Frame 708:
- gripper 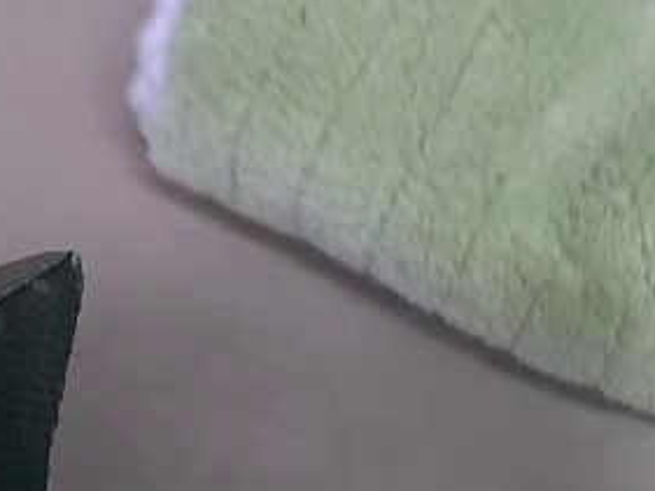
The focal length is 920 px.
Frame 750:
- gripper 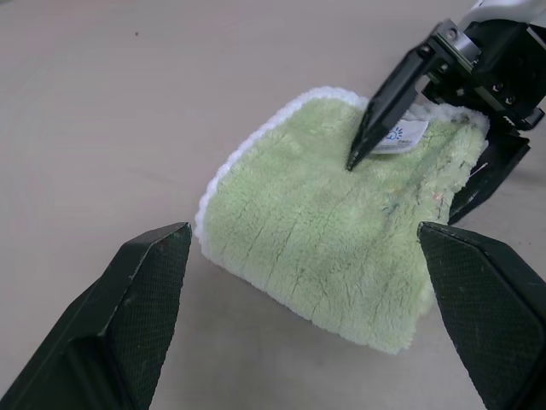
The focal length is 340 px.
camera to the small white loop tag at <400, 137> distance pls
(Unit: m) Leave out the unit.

0.178

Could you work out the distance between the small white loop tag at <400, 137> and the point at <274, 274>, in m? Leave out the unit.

0.100

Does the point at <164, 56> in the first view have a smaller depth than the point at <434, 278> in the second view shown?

No.

